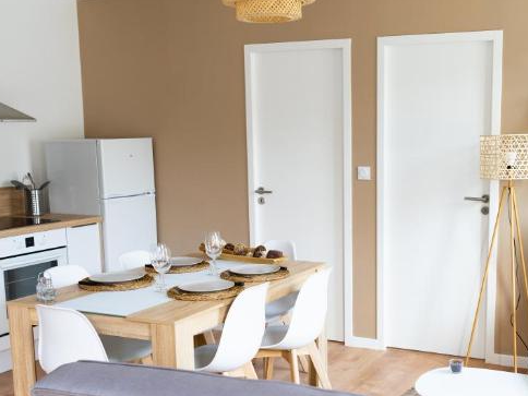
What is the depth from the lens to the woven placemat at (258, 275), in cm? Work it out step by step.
Opposite edges: (220, 276), (288, 270)
Physical span across the line of sight ≈ 33.7 cm
Span in pixels = √((288 - 220)² + (276 - 270)²) = 68 px
Focal length ≈ 730 px
Distance from the camera = focal length · physical span / span in pixels = 730 · 33.7 / 68 = 361.8 cm
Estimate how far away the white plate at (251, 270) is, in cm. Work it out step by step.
Opposite edges: (222, 274), (286, 269)
Physical span across the line of sight ≈ 32.5 cm
Span in pixels = √((286 - 222)² + (274 - 269)²) = 64 px
Distance from the camera = focal length · physical span / span in pixels = 730 · 32.5 / 64 = 370.7 cm
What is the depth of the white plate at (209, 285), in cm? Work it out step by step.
Opposite edges: (175, 288), (235, 283)
Physical span across the line of sight ≈ 27.8 cm
Span in pixels = √((235 - 175)² + (288 - 283)²) = 60 px
Distance from the camera = focal length · physical span / span in pixels = 730 · 27.8 / 60 = 338.2 cm
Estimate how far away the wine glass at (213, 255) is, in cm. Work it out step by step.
Opposite edges: (220, 233), (211, 272)
Physical span across the line of sight ≈ 20.9 cm
Span in pixels = √((220 - 211)² + (272 - 233)²) = 40 px
Distance from the camera = focal length · physical span / span in pixels = 730 · 20.9 / 40 = 381.4 cm
